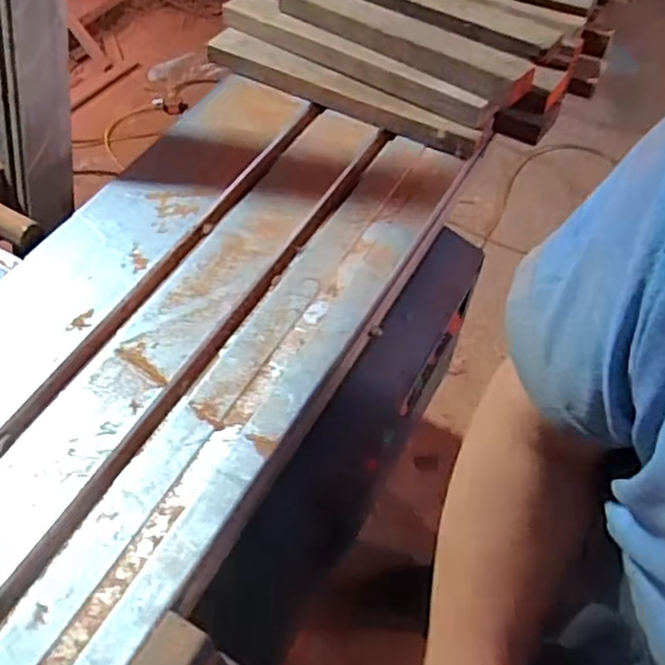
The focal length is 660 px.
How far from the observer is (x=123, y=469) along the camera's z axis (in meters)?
0.588

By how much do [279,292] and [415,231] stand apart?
176mm

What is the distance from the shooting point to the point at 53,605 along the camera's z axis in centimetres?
51.3

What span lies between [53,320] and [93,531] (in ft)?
0.772

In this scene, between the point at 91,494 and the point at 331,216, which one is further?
the point at 331,216

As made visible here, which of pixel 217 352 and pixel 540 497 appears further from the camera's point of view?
pixel 217 352

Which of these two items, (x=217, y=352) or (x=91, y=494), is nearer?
(x=91, y=494)

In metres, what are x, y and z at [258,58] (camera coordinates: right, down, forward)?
(-0.106, -0.390, 0.907)

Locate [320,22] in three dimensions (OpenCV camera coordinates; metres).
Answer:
(-0.018, -0.421, 0.874)

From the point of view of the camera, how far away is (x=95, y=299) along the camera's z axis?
683mm

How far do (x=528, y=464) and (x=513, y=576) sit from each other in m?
0.069

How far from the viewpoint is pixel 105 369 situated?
63.4 centimetres

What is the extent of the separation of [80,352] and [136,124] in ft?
5.689

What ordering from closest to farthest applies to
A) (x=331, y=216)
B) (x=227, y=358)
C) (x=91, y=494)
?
(x=91, y=494)
(x=227, y=358)
(x=331, y=216)

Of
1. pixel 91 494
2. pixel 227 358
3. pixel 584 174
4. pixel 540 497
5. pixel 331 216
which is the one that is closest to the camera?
pixel 540 497

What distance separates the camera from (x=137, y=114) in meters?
2.197

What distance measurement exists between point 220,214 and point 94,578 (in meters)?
0.425

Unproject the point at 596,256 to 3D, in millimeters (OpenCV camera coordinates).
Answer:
(124, -37, 332)

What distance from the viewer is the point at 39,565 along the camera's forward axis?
53.6 centimetres

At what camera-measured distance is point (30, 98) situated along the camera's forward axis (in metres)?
0.764

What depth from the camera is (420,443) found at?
1.529 meters

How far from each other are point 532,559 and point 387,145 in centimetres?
56.7

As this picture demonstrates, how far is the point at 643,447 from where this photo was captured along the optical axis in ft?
1.059
